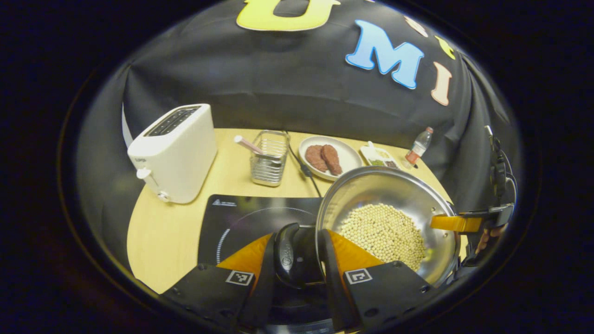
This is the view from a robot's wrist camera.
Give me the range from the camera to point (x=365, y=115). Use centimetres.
53.0
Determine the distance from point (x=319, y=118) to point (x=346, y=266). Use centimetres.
54.9
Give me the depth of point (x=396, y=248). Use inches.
6.6
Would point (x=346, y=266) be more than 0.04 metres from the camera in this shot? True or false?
True
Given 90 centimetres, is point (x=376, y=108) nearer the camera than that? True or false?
True
